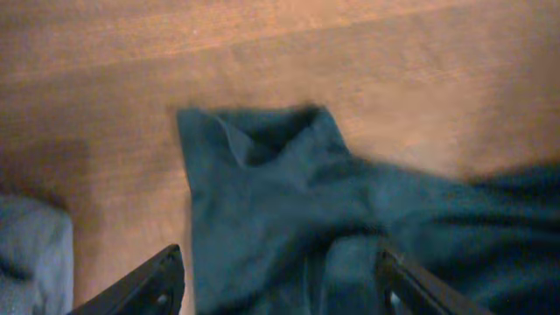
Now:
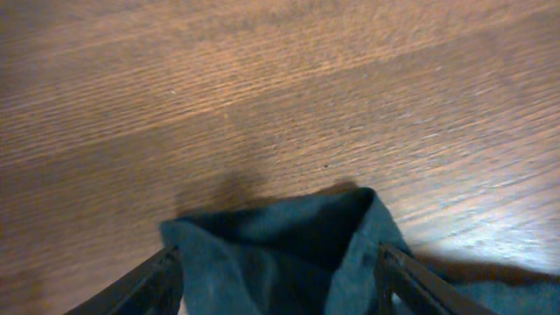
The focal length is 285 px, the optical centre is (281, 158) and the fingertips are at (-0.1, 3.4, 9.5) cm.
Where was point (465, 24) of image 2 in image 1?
[401, 7]
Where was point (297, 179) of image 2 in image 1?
[274, 97]
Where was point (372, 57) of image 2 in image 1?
[334, 22]
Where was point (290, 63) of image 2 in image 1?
[276, 21]
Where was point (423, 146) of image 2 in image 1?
[365, 84]
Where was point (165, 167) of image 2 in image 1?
[184, 80]
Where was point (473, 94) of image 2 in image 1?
[403, 54]
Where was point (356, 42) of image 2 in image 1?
[324, 11]
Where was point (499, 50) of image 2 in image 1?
[422, 27]
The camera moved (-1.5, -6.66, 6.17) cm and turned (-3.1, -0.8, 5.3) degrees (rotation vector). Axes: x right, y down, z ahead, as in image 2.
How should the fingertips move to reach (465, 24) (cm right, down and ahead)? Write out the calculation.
In image 1: (401, 7)
Lens distortion: small
With the camera's turn undone = (401, 7) rotated by (3.1, 0.8, -5.3) degrees = (394, -25)
Disparity in x = 394 - 465 = -71 px
Pixels from centre = 394 - 281 = 113 px
Depth = (focal length × move right - pixels from centre × move ahead) / disparity = (285 × (-1.5) - 113 × 6.17) / (-71) = (-427.5 - 697.21) / (-71) = -1124.71 / (-71) = 15.8 cm
Right of the camera ≈ 10.4 cm
Down from the camera ≈ -7.5 cm
From the fingertips = (right, down, depth) - fingertips = (10.4, -7.5, 15.8) - (-0.1, 3.4, 9.5) = (10.5, -10.9, 6.3) cm
Between the fingers? no
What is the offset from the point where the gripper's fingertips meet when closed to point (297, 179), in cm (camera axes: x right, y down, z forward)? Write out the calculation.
In image 1: (274, 97)
Lens distortion: small
With the camera's turn undone = (274, 97) rotated by (3.1, 0.8, -5.3) degrees = (272, 81)
Disparity in y = 81 - 179 = -98 px
Pixels from centre = 81 - 158 = -77 px
Depth = (focal length × move down - pixels from centre × move ahead) / disparity = (285 × (-6.66) - (-77) × 6.17) / (-98) = (-1898.1 - (-475.09)) / (-98) = -1423.01 / (-98) = 14.5 cm
Right of the camera = (x - centre x) × depth / focal length = (297 - 281) × 14.5 / 285 = 0.8 cm
Down from the camera = (y - centre y) × depth / focal length = (179 - 158) × 14.5 / 285 = 1.1 cm
From the fingertips = (right, down, depth) - fingertips = (0.8, 1.1, 14.5) - (-0.1, 3.4, 9.5) = (0.9, -2.3, 5.0) cm
Between the fingers? no
